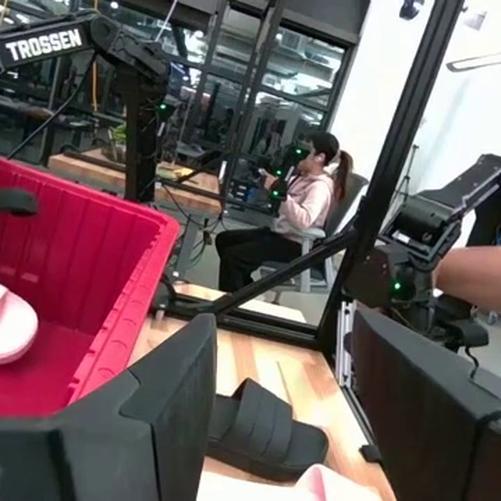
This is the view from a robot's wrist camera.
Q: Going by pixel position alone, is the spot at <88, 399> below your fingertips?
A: yes
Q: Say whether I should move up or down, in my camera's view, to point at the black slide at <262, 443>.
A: down
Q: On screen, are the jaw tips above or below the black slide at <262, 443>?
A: above
